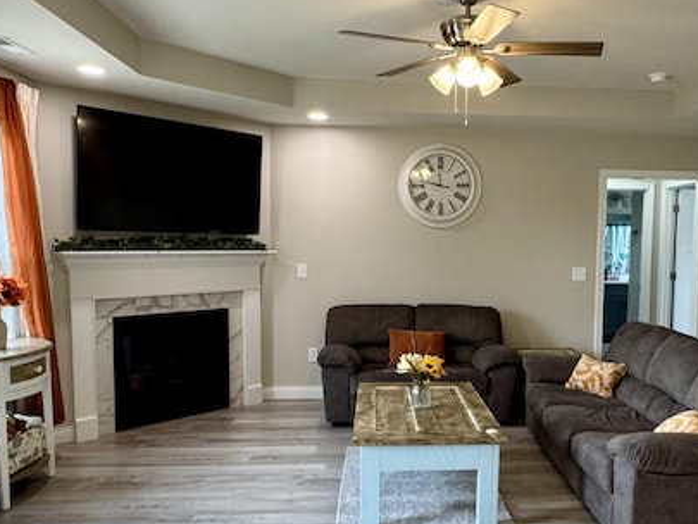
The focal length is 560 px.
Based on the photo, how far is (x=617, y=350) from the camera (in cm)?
396

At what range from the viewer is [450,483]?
319cm

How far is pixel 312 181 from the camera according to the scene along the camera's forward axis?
513cm

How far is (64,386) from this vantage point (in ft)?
13.9

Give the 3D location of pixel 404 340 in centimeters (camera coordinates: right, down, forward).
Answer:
(48, 66, 460)

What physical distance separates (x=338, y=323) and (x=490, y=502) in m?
2.46

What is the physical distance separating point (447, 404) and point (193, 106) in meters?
3.08

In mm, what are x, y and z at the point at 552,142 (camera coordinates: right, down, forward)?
(1887, -1103, 4964)

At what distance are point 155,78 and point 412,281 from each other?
2.61m

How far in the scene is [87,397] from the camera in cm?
429

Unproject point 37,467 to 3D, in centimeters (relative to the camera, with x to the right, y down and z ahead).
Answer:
(-178, 120, 343)

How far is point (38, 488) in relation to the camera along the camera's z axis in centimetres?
344

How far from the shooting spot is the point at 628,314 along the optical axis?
7167mm

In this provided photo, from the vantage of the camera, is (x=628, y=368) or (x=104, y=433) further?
(x=104, y=433)

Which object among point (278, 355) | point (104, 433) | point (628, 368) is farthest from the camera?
point (278, 355)

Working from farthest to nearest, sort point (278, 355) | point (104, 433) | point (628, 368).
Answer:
point (278, 355) > point (104, 433) > point (628, 368)

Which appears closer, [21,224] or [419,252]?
[21,224]

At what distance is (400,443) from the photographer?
2.64 meters

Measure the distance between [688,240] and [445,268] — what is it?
2849 mm

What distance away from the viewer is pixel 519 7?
3.02 m

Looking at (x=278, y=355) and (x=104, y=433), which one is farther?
(x=278, y=355)

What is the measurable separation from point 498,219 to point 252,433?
2.80 meters

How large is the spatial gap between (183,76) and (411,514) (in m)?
3.18
